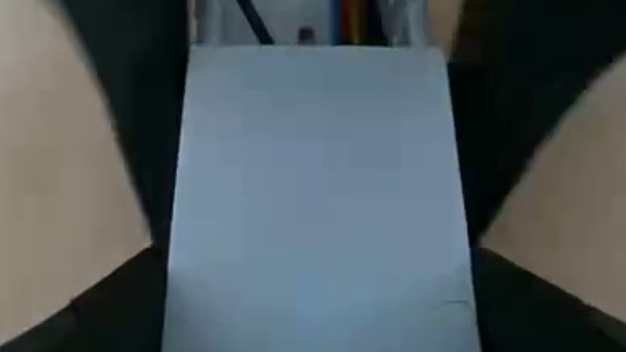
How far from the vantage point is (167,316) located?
8.2 cm

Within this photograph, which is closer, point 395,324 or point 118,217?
point 395,324

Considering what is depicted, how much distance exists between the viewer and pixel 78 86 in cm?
16.8

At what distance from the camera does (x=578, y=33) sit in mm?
96

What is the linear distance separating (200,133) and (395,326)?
4.5cm

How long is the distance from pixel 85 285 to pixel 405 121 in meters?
0.099

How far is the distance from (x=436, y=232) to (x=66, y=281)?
10.4 cm

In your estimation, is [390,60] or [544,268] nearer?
[390,60]

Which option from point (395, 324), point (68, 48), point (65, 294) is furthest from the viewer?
point (68, 48)

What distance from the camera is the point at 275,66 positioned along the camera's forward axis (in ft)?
0.320

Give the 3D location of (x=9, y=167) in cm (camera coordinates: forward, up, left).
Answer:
(15.6, 0.3, 9.3)

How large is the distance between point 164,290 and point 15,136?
0.360 feet

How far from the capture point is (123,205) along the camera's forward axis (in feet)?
0.497

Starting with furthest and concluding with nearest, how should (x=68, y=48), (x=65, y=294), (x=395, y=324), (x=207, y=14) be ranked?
(x=68, y=48) → (x=65, y=294) → (x=207, y=14) → (x=395, y=324)

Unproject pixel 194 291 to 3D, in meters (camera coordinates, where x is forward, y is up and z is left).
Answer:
(0.082, -0.018, 0.018)

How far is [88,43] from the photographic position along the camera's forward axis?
98 millimetres

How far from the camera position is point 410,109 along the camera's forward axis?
98mm

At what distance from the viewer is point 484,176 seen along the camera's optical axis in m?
0.114

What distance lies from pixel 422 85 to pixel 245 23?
0.039 metres

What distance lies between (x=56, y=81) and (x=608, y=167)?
0.553 feet

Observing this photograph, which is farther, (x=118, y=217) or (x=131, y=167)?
(x=118, y=217)

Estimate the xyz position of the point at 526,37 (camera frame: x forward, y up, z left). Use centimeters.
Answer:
(9.7, 2.4, -3.7)

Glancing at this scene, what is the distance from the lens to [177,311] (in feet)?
0.264
